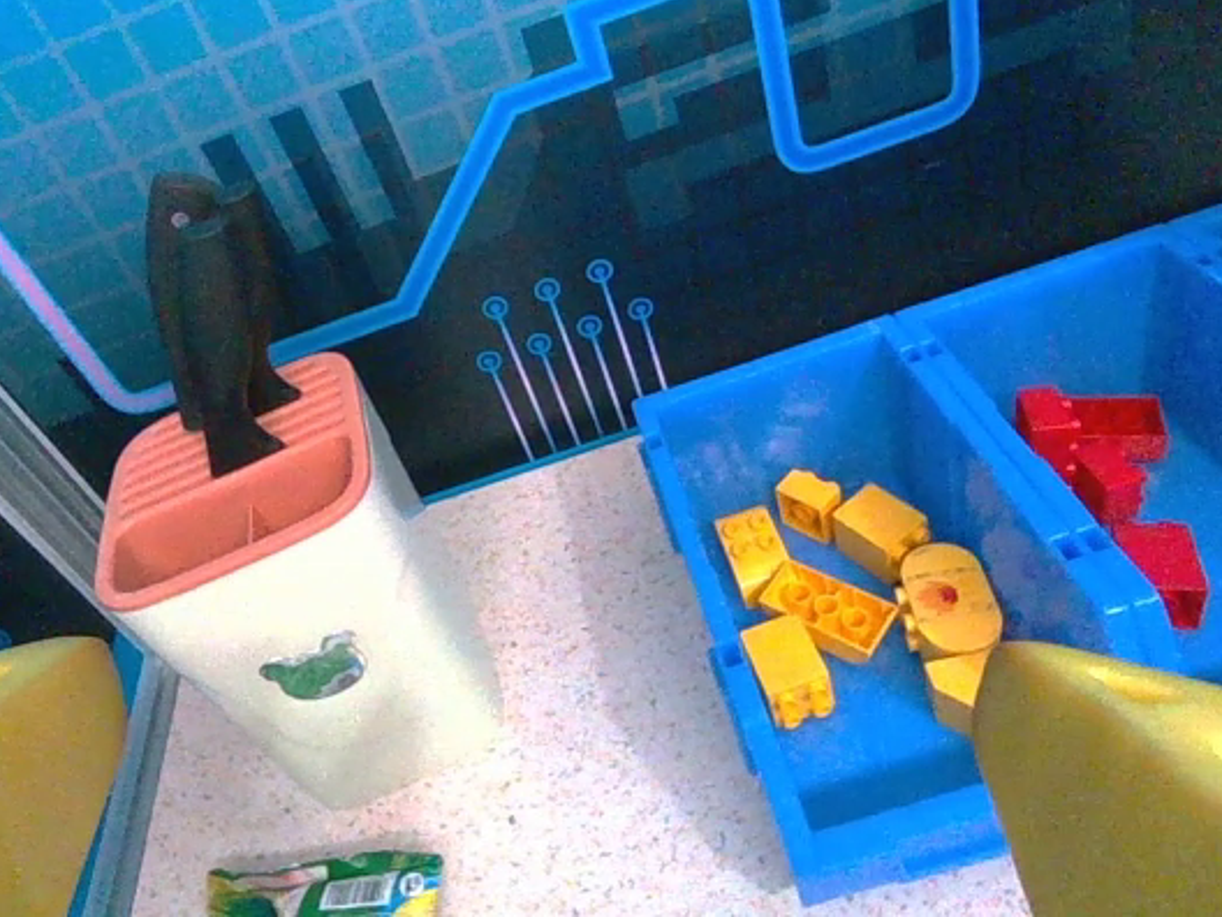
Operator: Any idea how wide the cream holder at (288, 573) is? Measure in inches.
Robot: 4.8 inches
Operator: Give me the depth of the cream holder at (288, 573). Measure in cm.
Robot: 38.5 centimetres
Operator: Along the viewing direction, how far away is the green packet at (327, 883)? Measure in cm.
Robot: 44.4 centimetres
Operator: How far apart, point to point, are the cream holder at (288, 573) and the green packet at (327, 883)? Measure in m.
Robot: 0.179 metres
